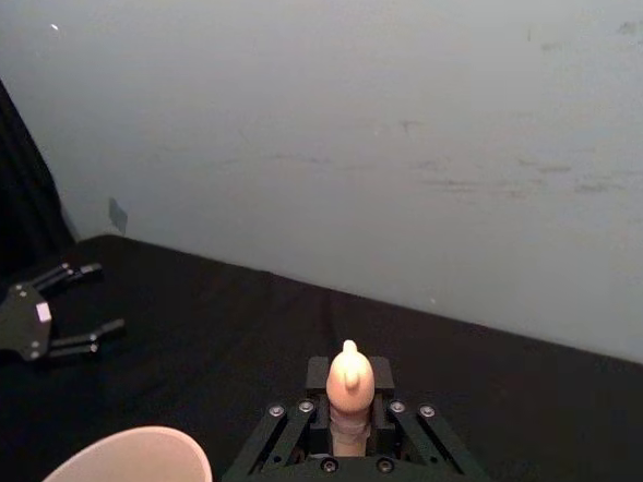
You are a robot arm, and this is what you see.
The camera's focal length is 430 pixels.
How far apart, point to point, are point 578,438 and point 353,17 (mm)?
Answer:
399 mm
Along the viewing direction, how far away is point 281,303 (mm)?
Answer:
550 mm
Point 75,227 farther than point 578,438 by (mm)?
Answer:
615 mm
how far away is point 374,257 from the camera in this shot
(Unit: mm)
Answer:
508 mm
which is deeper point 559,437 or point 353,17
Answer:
point 353,17
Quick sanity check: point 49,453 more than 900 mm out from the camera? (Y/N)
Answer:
N
